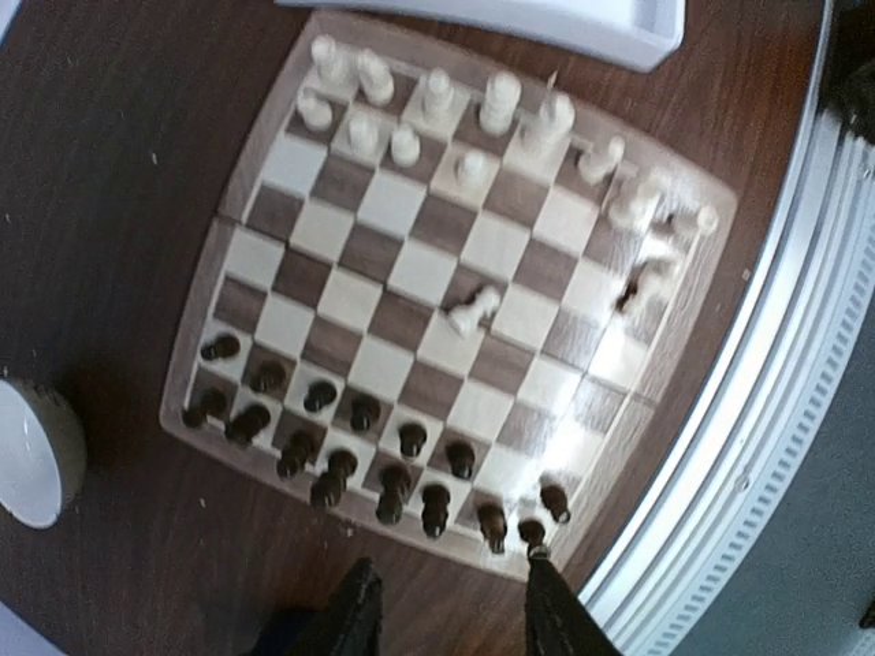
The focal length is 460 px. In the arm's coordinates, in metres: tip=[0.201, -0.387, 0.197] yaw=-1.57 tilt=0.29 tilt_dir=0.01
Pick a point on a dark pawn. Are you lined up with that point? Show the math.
Dark pawn: at (435, 495)
Where the gripper would land: (456, 395)
Error right in the picture ≈ -0.012 m
Error up in the picture ≈ -0.061 m
Picture right, in the arm's axes = (cos(yaw), sin(yaw)) = (cos(-1.57), sin(-1.57)) = (0.001, -1.000)
Picture up, in the arm's axes = (-sin(yaw), cos(yaw)) = (1.000, 0.001)
Move = error right · picture right + error up · picture up = -0.012 · (0.001, -1.000) + (-0.061) · (1.000, 0.001) = (-0.061, 0.012) m
Goal = tip + move = (0.201, -0.387) + (-0.061, 0.012) = (0.140, -0.375) m
Length of the move = √((-0.061)² + 0.012²) = 0.062 m
Lined up (within 0.02 m)? 0.062 ≥ 0.02, so no
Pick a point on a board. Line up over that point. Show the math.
Board: at (338, 258)
Where the gripper would land: (456, 395)
Error right in the picture ≈ -0.065 m
Error up in the picture ≈ 0.076 m
Picture right, in the arm's axes = (cos(yaw), sin(yaw)) = (cos(-1.57), sin(-1.57)) = (0.001, -1.000)
Picture up, in the arm's axes = (-sin(yaw), cos(yaw)) = (1.000, 0.001)
Move = error right · picture right + error up · picture up = -0.065 · (0.001, -1.000) + 0.076 · (1.000, 0.001) = (0.076, 0.065) m
Goal = tip + move = (0.201, -0.387) + (0.076, 0.065) = (0.277, -0.322) m
Length of the move = √(0.076² + 0.065²) = 0.100 m
Lined up before moving (within 0.02 m)? 0.100 ≥ 0.02, so no
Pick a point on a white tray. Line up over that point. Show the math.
White tray: at (630, 33)
Where the gripper would land: (456, 395)
Error right in the picture ≈ 0.100 m
Error up in the picture ≈ 0.212 m
Picture right, in the arm's axes = (cos(yaw), sin(yaw)) = (cos(-1.57), sin(-1.57)) = (0.001, -1.000)
Picture up, in the arm's axes = (-sin(yaw), cos(yaw)) = (1.000, 0.001)
Move = error right · picture right + error up · picture up = 0.100 · (0.001, -1.000) + 0.212 · (1.000, 0.001) = (0.212, -0.100) m
Goal = tip + move = (0.201, -0.387) + (0.212, -0.100) = (0.413, -0.487) m
Length of the move = √(0.212² + (-0.100)²) = 0.234 m
Lined up before moving (within 0.02 m)? 0.234 ≥ 0.02, so no
